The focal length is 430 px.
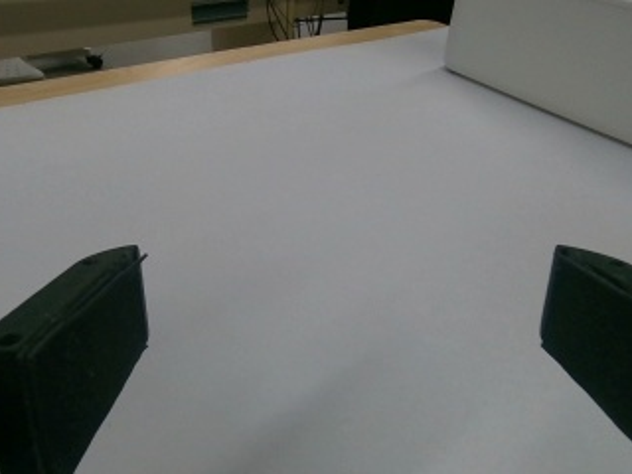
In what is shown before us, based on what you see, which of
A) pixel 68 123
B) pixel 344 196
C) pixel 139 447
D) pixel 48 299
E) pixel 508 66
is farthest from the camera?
pixel 508 66

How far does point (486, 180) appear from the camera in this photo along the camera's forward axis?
29.3 centimetres

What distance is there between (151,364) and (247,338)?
40 mm

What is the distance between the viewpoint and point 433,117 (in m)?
0.361

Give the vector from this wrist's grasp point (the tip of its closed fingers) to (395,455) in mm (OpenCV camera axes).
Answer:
(23, 68, 35)

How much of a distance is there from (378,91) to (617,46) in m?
0.180

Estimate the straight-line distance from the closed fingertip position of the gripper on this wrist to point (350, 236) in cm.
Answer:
12.4

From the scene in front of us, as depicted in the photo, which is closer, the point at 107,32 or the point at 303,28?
the point at 107,32

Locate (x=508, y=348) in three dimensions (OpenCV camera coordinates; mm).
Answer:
(83, 48, 189)

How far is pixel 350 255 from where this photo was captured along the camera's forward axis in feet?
0.737

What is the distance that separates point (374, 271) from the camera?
21.7cm

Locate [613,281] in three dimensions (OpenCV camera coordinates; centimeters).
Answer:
(5.2, 0.8, 7.8)

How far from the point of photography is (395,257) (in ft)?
0.742

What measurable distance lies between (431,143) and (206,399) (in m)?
0.250

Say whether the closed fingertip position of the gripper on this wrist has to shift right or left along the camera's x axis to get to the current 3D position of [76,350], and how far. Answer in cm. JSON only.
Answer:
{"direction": "left", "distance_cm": 4.2}

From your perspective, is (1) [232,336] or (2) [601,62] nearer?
(1) [232,336]

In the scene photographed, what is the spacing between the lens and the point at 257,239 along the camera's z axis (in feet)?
0.744

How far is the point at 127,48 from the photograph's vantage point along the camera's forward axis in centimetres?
197.4

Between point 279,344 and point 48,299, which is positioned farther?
point 279,344

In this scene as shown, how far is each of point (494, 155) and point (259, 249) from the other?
20.0 centimetres

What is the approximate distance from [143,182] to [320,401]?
172 mm

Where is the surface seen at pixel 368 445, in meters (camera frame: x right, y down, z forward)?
(0.018, 0.073, 0.151)

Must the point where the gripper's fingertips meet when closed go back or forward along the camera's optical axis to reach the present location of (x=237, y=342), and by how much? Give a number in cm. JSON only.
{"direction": "forward", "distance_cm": 6.4}

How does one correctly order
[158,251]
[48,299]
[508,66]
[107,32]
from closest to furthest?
[48,299] < [158,251] < [508,66] < [107,32]

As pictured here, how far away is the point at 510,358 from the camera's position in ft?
0.607

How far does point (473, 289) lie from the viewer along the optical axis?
0.214 meters

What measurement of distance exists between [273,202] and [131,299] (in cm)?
17.4
